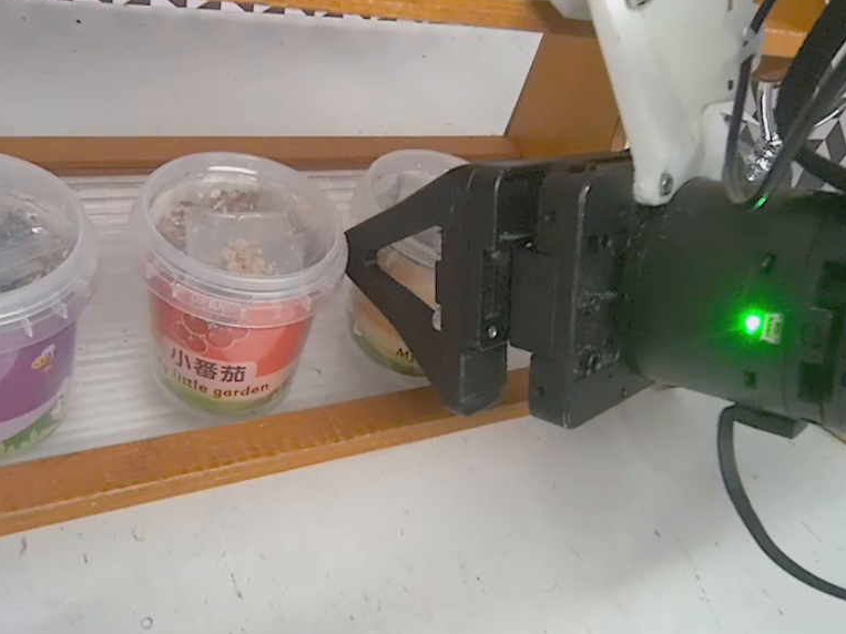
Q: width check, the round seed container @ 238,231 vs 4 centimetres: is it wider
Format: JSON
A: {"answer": true}
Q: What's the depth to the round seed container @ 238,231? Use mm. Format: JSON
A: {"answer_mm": 251}
